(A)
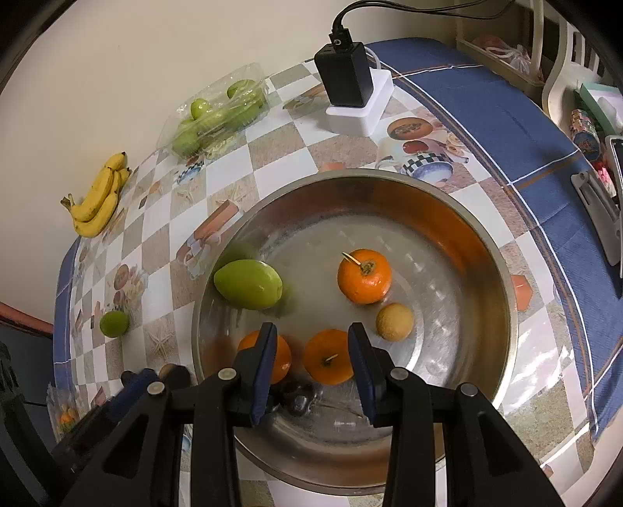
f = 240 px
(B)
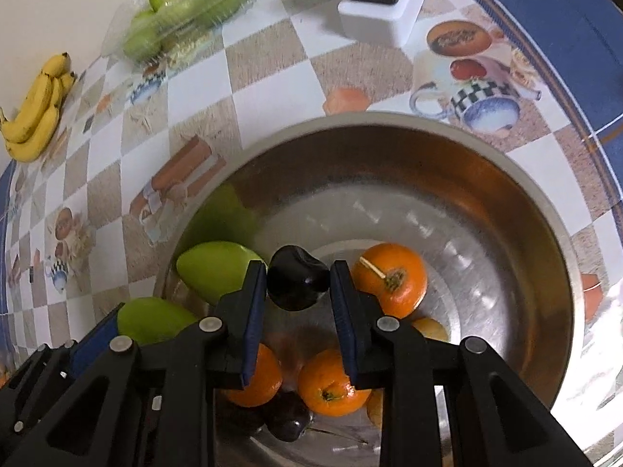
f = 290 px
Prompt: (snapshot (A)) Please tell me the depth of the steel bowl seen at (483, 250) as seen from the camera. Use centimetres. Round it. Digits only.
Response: 13

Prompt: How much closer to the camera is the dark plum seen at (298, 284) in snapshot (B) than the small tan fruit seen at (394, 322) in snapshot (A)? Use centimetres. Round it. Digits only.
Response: 2

